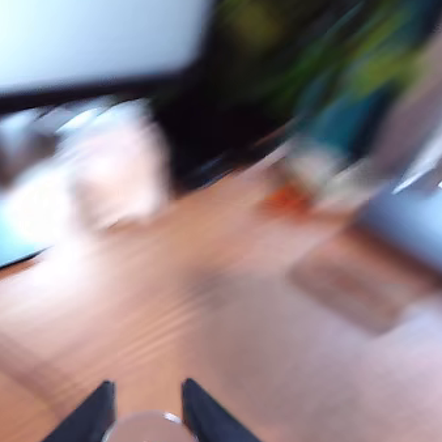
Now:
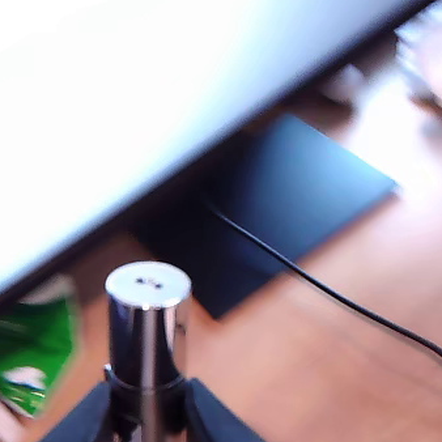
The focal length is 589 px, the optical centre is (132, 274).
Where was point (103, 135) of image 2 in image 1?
out of view
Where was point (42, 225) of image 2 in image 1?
out of view
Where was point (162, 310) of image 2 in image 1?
moved
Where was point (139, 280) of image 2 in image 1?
moved
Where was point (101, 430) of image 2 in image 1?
on the gripper
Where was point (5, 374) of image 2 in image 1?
out of view
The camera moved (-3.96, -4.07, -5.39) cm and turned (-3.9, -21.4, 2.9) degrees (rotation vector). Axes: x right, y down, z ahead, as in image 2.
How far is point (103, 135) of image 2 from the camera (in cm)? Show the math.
Match in image 1: out of view, so can't triangulate
Estimated depth ≈ 34.0 cm
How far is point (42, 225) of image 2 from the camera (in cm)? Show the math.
Match in image 1: out of view, so can't triangulate
Estimated depth ≈ 35.8 cm
